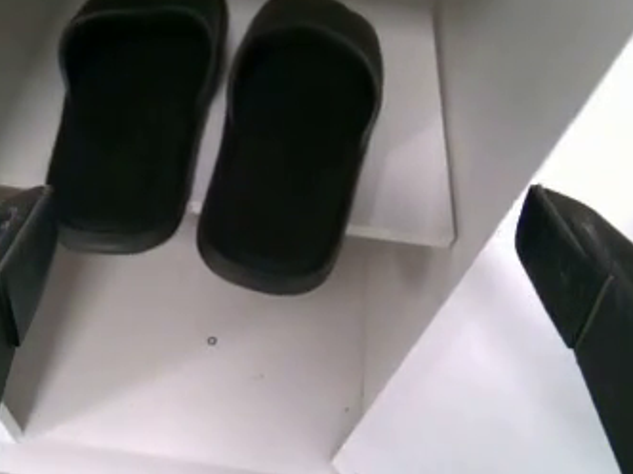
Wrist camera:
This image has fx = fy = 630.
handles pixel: Not in the image.
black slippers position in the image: (296, 153)
